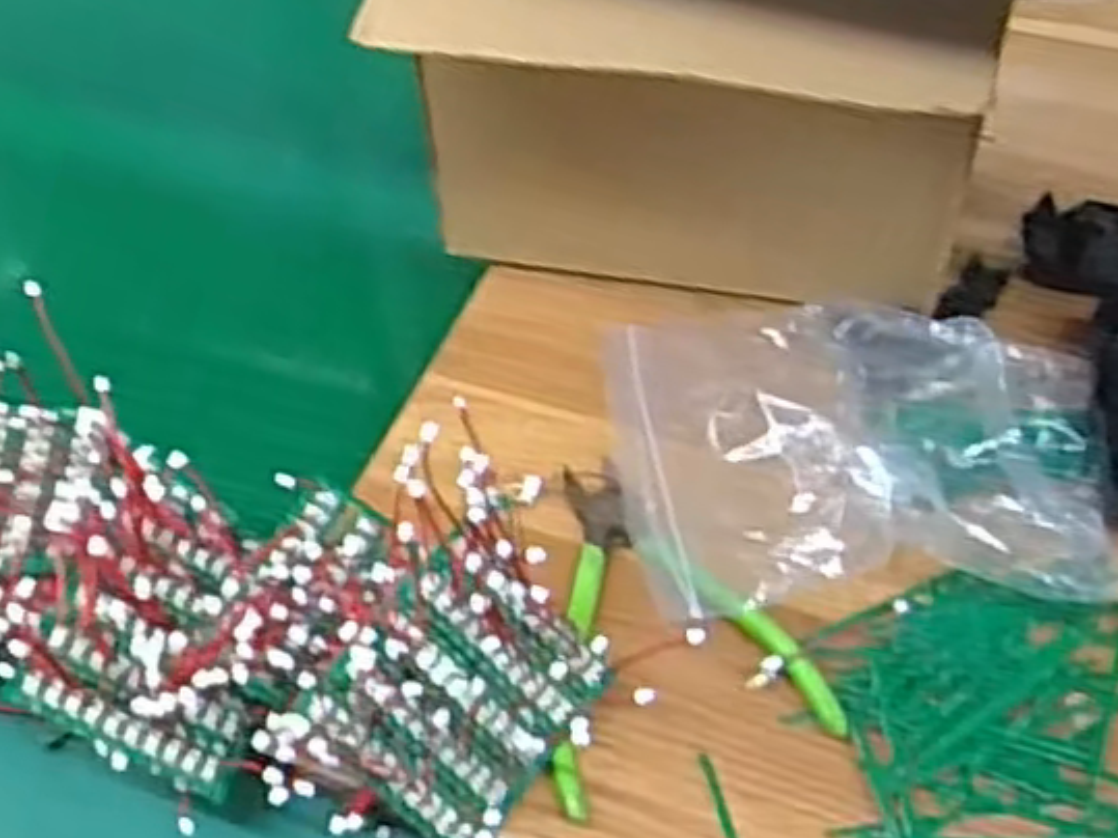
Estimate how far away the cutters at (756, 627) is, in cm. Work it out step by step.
Endpoints: (572, 469), (572, 823)
Physical span ≈ 13.4 cm
Span in pixels = 823 - 469 = 354 px
Focal length ≈ 1340 px
Depth = focal length × physical span / span in pixels = 1340 × 13.4 / 354 = 50.7 cm
